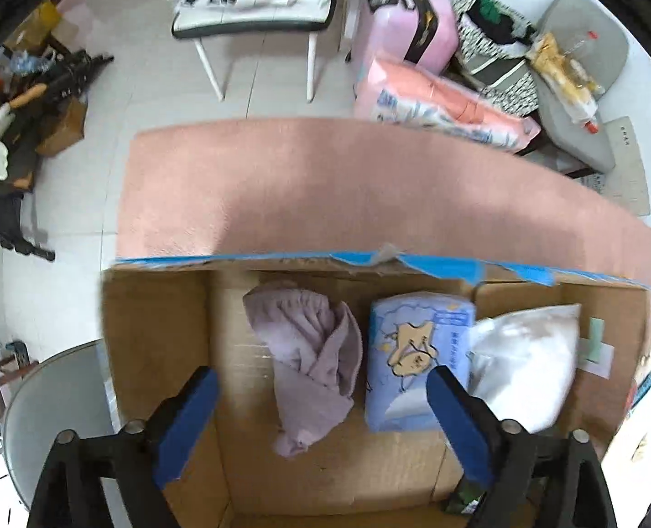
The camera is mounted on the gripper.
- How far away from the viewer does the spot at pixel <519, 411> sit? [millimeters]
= 161
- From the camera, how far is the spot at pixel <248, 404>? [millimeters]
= 199
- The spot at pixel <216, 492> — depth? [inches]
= 6.3
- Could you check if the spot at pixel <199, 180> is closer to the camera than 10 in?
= Yes.
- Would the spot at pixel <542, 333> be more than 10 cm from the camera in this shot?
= Yes.
